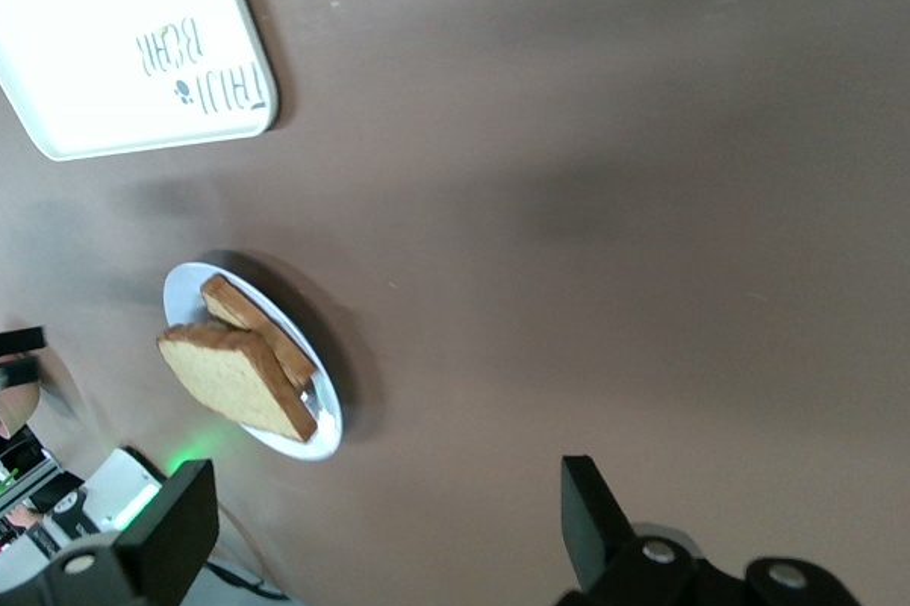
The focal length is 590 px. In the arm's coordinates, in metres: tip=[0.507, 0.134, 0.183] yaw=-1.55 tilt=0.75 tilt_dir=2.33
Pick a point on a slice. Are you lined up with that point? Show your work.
Slice: at (232, 371)
Where the gripper would land if it went straight down: (614, 197)
Error right in the picture ≈ -0.254 m
Error up in the picture ≈ -0.202 m
Picture right, in the arm's axes = (cos(yaw), sin(yaw)) = (cos(-1.55), sin(-1.55)) = (0.021, -1.000)
Picture up, in the arm's axes = (-sin(yaw), cos(yaw)) = (1.000, 0.021)
Move = error right · picture right + error up · picture up = -0.254 · (0.021, -1.000) + (-0.202) · (1.000, 0.021) = (-0.207, 0.250) m
Target = tip + move = (0.507, 0.134) + (-0.207, 0.250) = (0.300, 0.384) m
Length of the move = √((-0.207)² + 0.250²) = 0.325 m
Lined up (within 0.02 m)? 0.325 ≥ 0.02, so no
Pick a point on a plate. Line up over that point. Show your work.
Plate: at (185, 306)
Where the gripper would land if it went straight down: (614, 197)
Error right in the picture ≈ -0.365 m
Error up in the picture ≈ -0.208 m
Picture right, in the arm's axes = (cos(yaw), sin(yaw)) = (cos(-1.55), sin(-1.55)) = (0.021, -1.000)
Picture up, in the arm's axes = (-sin(yaw), cos(yaw)) = (1.000, 0.021)
Move = error right · picture right + error up · picture up = -0.365 · (0.021, -1.000) + (-0.208) · (1.000, 0.021) = (-0.216, 0.361) m
Target = tip + move = (0.507, 0.134) + (-0.216, 0.361) = (0.291, 0.495) m
Length of the move = √((-0.216)² + 0.361²) = 0.421 m
Lined up to begin with (within 0.02 m)? 0.421 ≥ 0.02, so no
